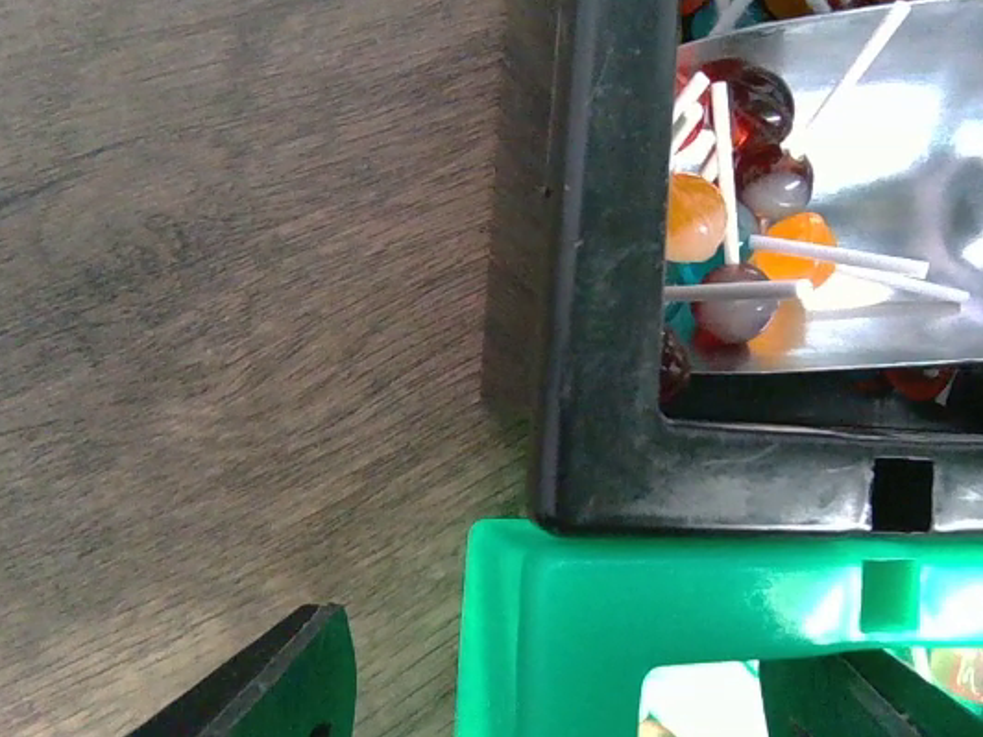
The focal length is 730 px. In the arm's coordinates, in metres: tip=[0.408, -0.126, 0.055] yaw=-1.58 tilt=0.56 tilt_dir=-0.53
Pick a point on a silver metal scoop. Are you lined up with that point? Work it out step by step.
Silver metal scoop: pixel (980, 154)
Going straight down, the gripper lands at: (559, 645)
Gap right in the picture ≈ 0.079 m
Gap up in the picture ≈ 0.075 m
Picture right, in the arm's axes = (cos(yaw), sin(yaw)) = (cos(-1.58), sin(-1.58)) = (-0.009, -1.000)
Picture up, in the arm's axes = (-sin(yaw), cos(yaw)) = (1.000, -0.009)
Move = gap right × picture right + gap up × picture up = 0.079 × (-0.009, -1.000) + 0.075 × (1.000, -0.009) = (0.074, -0.080) m
Goal = tip + move = (0.408, -0.126) + (0.074, -0.080) = (0.482, -0.206) m
Distance to move = √(0.074² + (-0.080)²) = 0.109 m
Lined up (within 0.02 m)? 0.109 ≥ 0.02, so no
